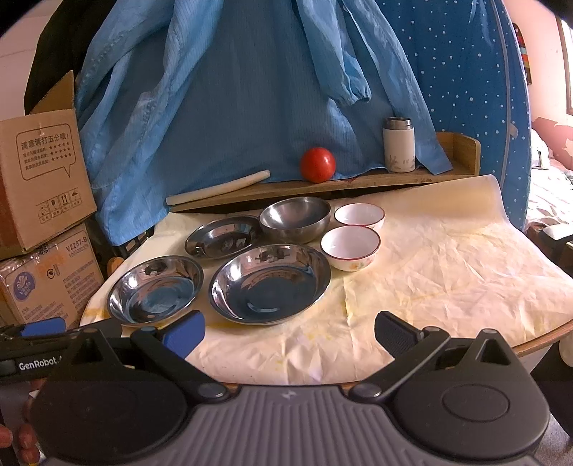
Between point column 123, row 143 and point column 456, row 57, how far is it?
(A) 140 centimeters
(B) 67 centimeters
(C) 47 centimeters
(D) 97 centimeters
B

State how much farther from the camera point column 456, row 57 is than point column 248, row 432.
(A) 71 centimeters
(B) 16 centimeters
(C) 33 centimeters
C

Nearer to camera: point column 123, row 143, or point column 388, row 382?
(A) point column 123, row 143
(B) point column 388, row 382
B

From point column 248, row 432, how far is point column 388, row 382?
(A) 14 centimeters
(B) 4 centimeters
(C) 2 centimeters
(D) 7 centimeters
B

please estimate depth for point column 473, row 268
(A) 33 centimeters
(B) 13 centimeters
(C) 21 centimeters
A

